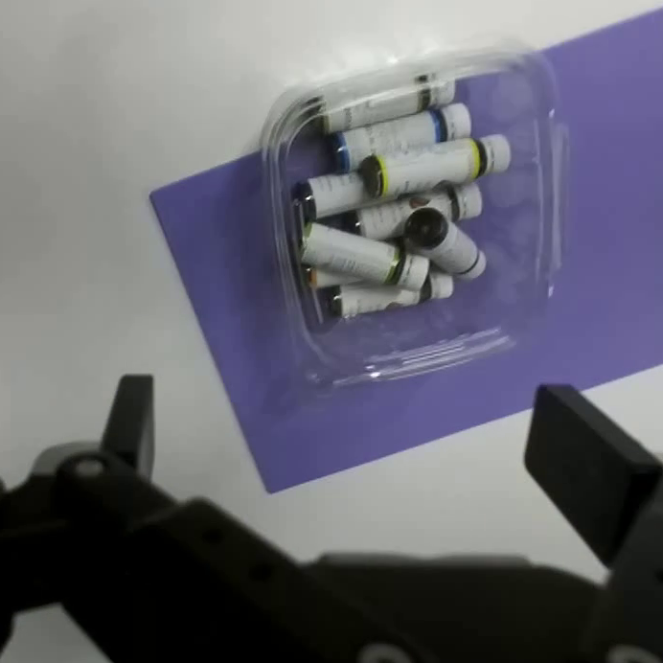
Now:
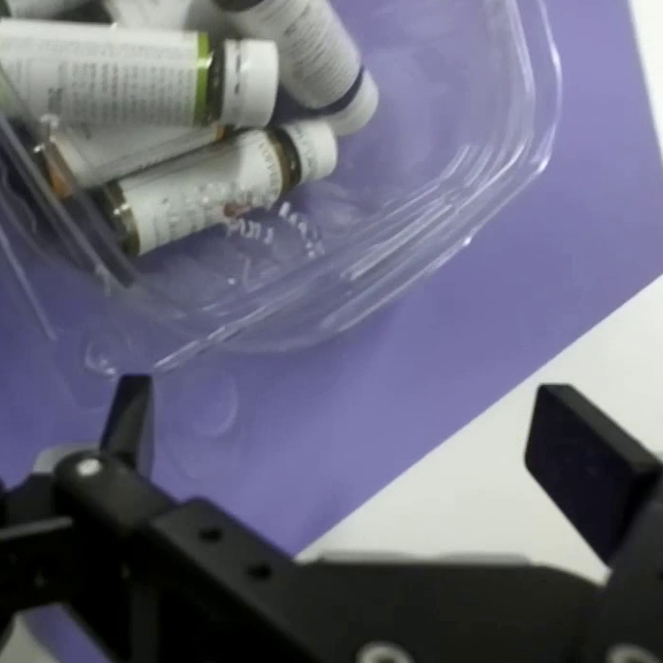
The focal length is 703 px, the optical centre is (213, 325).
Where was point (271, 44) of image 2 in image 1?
[427, 259]
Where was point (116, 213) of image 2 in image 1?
[334, 298]
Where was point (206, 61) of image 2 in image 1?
[395, 262]
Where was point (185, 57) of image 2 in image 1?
[386, 264]
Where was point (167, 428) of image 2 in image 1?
[330, 388]
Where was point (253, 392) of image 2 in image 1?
[378, 381]
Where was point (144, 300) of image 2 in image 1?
[336, 331]
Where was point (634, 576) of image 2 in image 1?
on the gripper
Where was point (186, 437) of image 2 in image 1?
[338, 394]
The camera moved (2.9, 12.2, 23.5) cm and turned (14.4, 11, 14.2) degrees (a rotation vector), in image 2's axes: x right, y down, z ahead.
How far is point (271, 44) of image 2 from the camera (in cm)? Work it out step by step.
In image 1: (427, 259)
Lens distortion: small
With the camera's turn undone = (427, 259) rotated by (-14.4, -11, -14.2) degrees = (287, 402)
Shift in y = 402 − 44 = 358 px
Pixels from centre = 402 − 325 = 77 px
Depth = (focal length × move down − pixels from centre × move ahead) ÷ shift = (703 × 12.2 − 77 × 23.5) ÷ 358 = (8576.6 − 1809.5) ÷ 358 = 6767.1 ÷ 358 = 18.9 cm
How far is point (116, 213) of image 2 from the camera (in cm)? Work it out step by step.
In image 1: (334, 298)
Lens distortion: small
With the camera's turn undone = (334, 298) rotated by (-14.4, -11, -14.2) degrees = (211, 462)
Shift in y = 462 − 213 = 249 px
Pixels from centre = 462 − 325 = 137 px
Depth = (focal length × move down − pixels from centre × move ahead) ÷ shift = (703 × 12.2 − 137 × 23.5) ÷ 249 = (8576.6 − 3219.5) ÷ 249 = 5357.1 ÷ 249 = 21.5 cm
